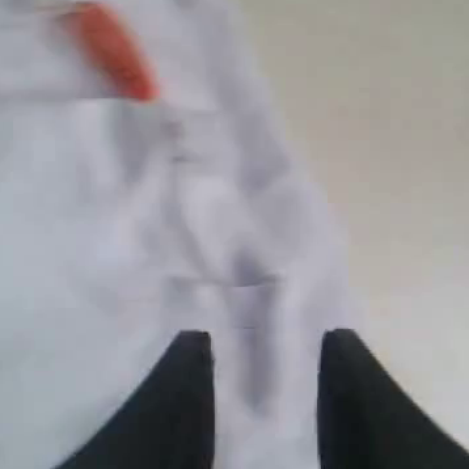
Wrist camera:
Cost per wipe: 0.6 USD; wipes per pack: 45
Find the depth of the object at pixel (108, 47). (in millimetres) Tell me briefly. Depth: 273mm.
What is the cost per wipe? The cost per wipe is 0.6 USD.
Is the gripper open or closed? The gripper is open, with a clear gap between its fingers.
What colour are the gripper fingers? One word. Black
Can u tell how long the object at pixel (108, 47) is
(in millimetres) Tell me briefly. 51mm.
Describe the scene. A blurry view shows crumpled white material, possibly cloth or plastic, lying on a pale beige surface. A small orange-red object sits near the top left. Two dark gripper fingers reach in from the bottom edge.
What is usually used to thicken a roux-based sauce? Flour cooked in fat
